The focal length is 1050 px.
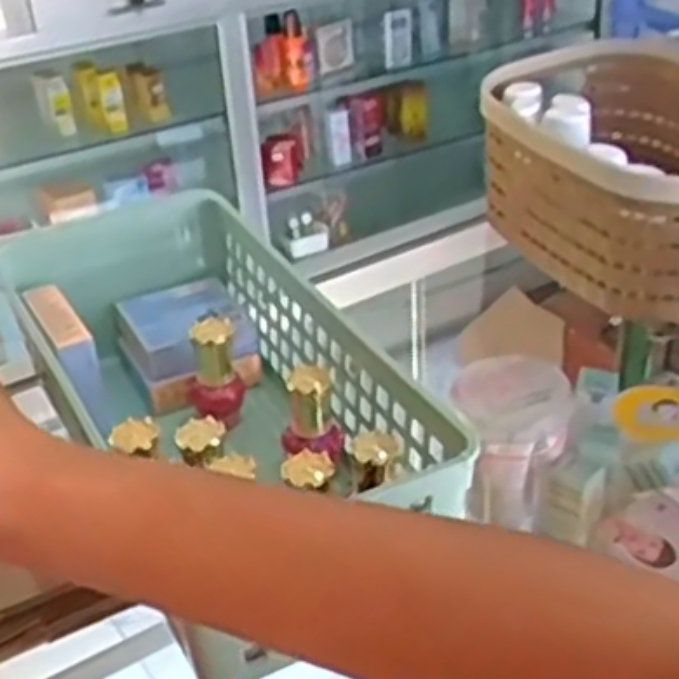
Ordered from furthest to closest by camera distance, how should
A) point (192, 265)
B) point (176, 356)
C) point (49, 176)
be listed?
1. point (49, 176)
2. point (192, 265)
3. point (176, 356)

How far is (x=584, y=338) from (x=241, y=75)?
3.555 feet

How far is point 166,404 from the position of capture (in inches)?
22.65

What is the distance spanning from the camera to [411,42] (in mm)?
2142

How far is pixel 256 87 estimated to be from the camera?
1986mm

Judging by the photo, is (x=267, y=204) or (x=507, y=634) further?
(x=267, y=204)

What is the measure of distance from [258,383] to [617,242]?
0.227m

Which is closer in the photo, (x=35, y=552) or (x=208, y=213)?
(x=35, y=552)

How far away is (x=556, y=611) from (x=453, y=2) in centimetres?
207.8

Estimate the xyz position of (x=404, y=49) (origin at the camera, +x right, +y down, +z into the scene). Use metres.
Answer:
(0.131, -0.576, 2.116)

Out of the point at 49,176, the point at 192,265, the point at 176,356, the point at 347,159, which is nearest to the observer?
the point at 176,356

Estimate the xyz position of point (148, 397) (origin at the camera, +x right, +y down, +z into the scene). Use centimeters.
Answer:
(-10.6, 3.3, 58.4)

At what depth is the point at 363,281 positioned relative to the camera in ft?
2.936

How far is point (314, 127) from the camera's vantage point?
217.2 cm

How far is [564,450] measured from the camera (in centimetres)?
74.3

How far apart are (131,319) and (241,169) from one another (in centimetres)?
143.2

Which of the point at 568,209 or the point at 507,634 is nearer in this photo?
the point at 507,634

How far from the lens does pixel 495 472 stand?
0.743 m

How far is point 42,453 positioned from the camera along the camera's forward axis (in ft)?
1.024

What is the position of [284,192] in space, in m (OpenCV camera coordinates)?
(-0.109, -0.294, 2.126)

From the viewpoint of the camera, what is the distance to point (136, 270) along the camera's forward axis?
24.41 inches

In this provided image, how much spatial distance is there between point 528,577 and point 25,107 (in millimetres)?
1725

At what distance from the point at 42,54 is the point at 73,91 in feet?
0.324
